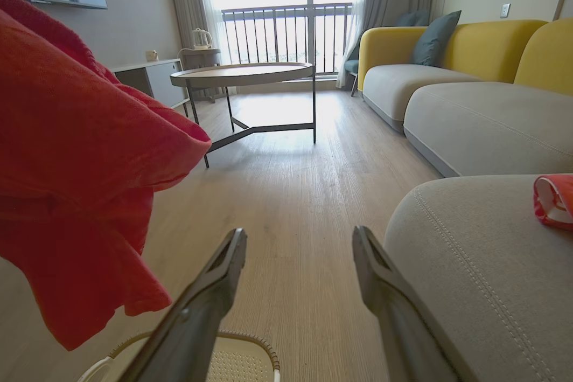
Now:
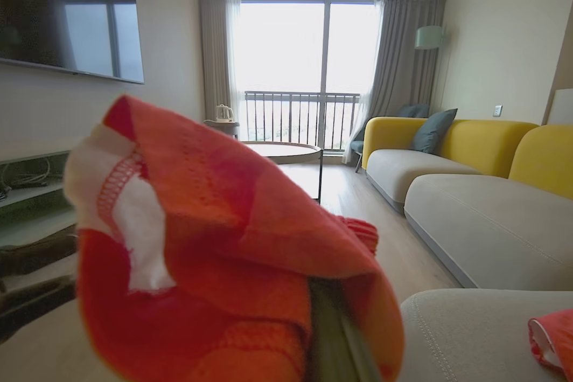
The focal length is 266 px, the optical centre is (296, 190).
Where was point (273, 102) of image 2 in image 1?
[255, 21]
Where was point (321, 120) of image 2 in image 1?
[311, 41]
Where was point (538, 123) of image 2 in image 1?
[549, 20]
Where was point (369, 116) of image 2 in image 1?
[364, 29]
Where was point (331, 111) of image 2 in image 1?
[321, 27]
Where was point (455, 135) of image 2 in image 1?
[458, 42]
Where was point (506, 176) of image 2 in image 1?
[511, 81]
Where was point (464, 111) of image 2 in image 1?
[468, 14]
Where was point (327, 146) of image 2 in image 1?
[319, 70]
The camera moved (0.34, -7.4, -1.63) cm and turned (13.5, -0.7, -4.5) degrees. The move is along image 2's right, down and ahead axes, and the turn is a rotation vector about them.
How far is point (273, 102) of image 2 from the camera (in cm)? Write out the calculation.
Same point in image 1: (255, 21)
Lens distortion: small
With the camera's turn undone = (255, 21) rotated by (-13.5, 0.7, 4.5) degrees = (272, 97)
Parallax in y = 97 - 102 = -5 px, too small to triangulate
Depth ≈ 358.3 cm
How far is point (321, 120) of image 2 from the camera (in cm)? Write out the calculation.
Same point in image 1: (311, 41)
Lens distortion: small
With the camera's turn undone = (311, 41) rotated by (-13.5, 0.7, 4.5) degrees = (321, 116)
Parallax in y = 116 - 120 = -4 px, too small to triangulate
Depth ≈ 362.8 cm
